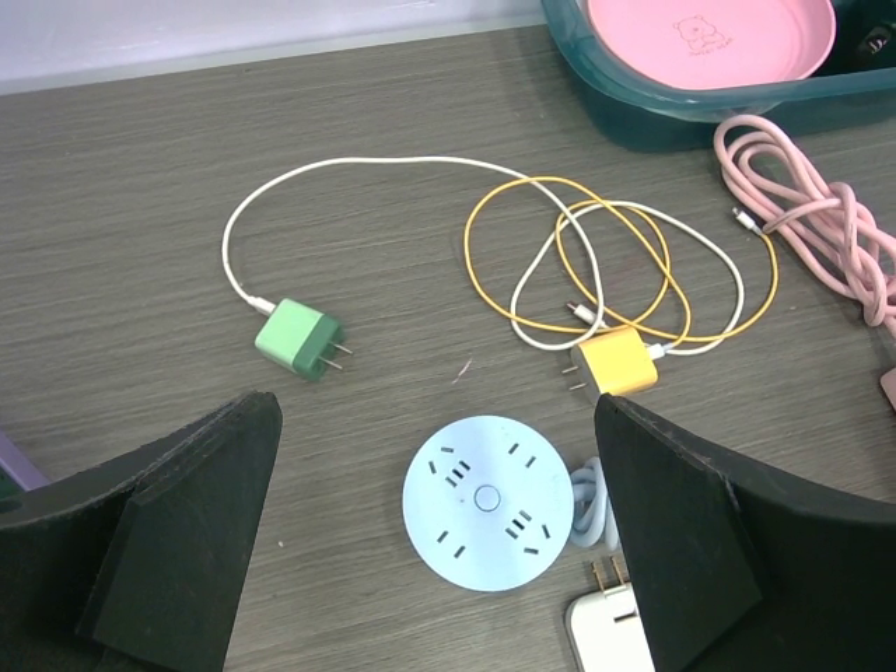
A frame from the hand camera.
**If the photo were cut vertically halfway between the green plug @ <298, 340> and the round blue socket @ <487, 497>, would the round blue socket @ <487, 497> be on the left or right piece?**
right

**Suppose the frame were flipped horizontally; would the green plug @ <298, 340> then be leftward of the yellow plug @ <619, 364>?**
no

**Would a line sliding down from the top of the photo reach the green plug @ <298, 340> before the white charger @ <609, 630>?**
yes

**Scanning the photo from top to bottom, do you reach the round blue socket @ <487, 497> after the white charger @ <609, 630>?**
no

